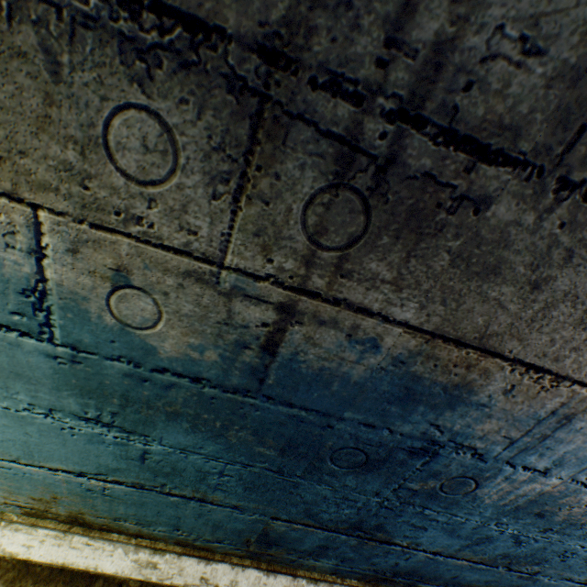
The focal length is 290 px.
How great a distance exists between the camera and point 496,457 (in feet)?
2.75

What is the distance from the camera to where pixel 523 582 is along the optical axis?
1325mm

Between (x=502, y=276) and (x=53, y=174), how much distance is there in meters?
0.80

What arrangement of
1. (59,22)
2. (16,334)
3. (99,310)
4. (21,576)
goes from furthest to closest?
(21,576), (16,334), (99,310), (59,22)

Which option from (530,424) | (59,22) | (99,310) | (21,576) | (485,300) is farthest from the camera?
(21,576)

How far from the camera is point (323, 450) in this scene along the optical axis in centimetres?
86

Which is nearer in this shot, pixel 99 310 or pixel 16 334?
pixel 99 310

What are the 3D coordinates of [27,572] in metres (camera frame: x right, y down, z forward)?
(-1.09, 1.15, 1.21)

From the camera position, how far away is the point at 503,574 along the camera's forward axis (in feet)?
4.22

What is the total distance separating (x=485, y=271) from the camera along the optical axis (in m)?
0.54

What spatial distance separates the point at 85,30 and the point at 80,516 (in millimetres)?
1605

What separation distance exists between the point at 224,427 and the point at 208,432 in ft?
0.18

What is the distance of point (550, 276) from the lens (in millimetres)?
539

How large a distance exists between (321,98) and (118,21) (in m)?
0.28

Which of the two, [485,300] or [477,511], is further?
[477,511]

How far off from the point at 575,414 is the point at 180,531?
1445mm

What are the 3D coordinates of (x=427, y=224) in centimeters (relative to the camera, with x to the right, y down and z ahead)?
(23, -12, 50)

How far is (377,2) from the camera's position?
36 cm

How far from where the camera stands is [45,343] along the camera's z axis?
2.27 ft

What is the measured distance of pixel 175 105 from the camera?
43cm

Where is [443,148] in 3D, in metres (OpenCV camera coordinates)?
(0.22, -0.22, 0.44)

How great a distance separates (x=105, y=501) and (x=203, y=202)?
1250mm

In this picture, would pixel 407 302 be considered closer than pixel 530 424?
Yes
